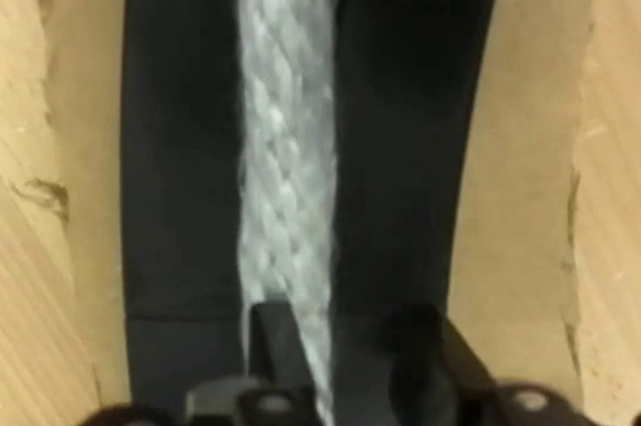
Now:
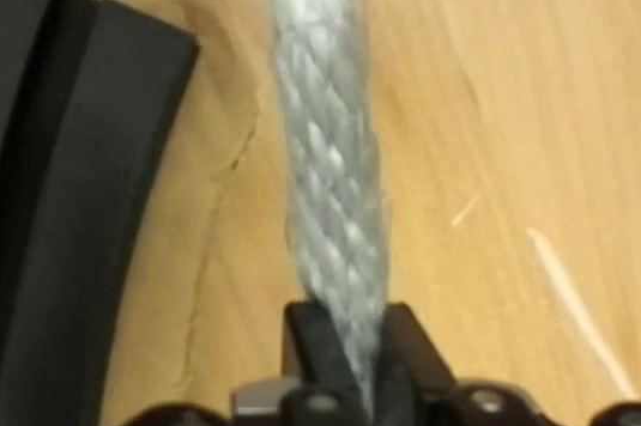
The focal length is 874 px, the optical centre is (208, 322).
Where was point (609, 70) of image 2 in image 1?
out of view
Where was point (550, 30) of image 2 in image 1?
out of view
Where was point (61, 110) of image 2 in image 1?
out of view
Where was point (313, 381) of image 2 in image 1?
on the gripper
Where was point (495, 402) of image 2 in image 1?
on the gripper
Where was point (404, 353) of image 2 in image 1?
on the gripper
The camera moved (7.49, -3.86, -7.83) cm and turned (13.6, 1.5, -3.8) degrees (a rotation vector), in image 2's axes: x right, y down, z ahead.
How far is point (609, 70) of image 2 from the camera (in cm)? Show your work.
Match in image 1: out of view, so can't triangulate
Estimated depth ≈ 27.8 cm
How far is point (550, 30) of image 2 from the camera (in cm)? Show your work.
Match in image 1: out of view, so can't triangulate
Estimated depth ≈ 27.8 cm
